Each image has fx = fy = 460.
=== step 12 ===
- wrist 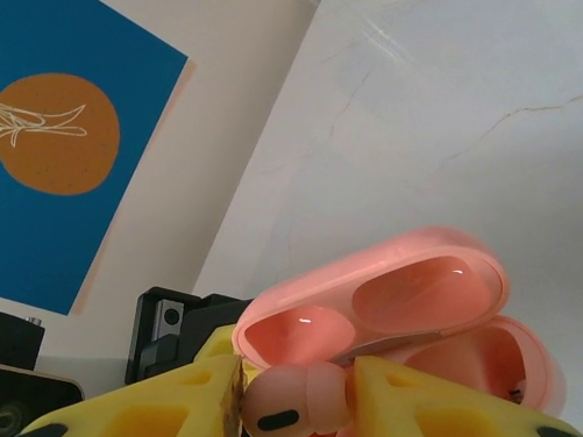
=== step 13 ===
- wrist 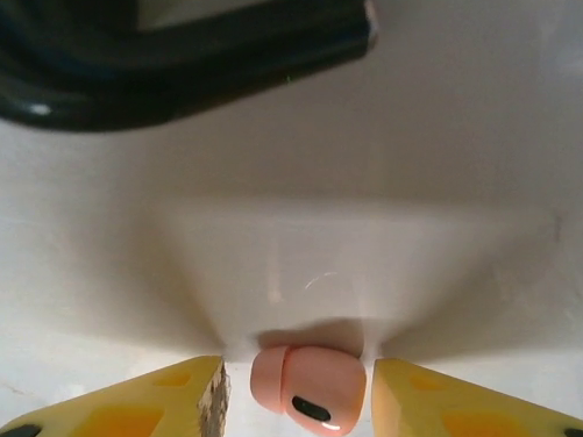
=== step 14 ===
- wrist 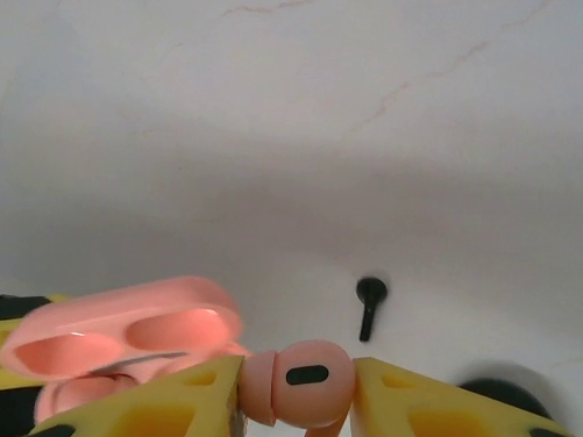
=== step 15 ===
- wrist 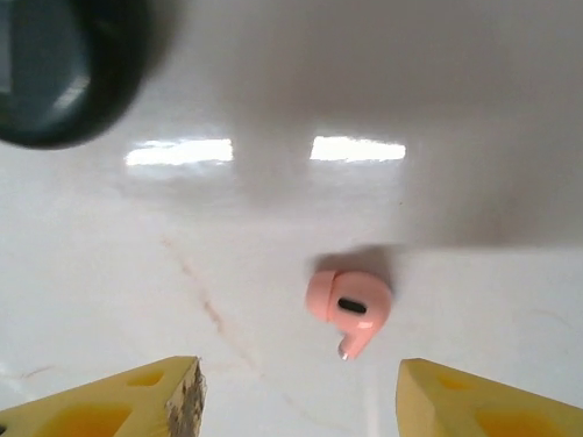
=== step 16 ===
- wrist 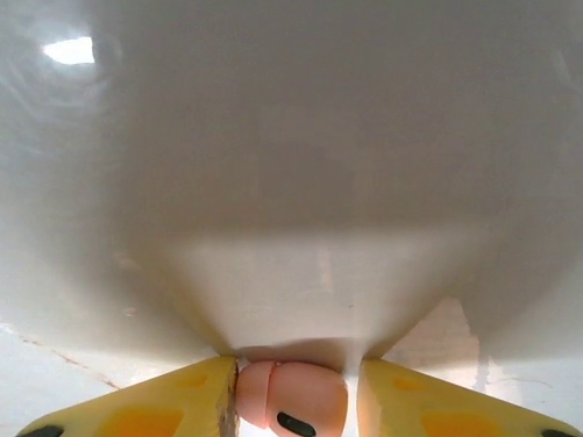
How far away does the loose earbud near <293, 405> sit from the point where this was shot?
about 3.2 in
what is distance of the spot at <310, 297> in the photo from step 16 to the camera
about 2.8 in
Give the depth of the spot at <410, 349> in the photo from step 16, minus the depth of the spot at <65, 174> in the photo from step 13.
1.2 in
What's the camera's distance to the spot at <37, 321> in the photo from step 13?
about 3.4 in
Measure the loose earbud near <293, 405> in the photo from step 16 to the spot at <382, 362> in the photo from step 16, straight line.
about 0.7 in
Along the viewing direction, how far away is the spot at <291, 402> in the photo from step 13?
about 3.2 in
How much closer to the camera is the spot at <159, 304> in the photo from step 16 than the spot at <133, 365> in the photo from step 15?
3.4 in
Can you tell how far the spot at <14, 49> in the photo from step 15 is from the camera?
about 2.9 in
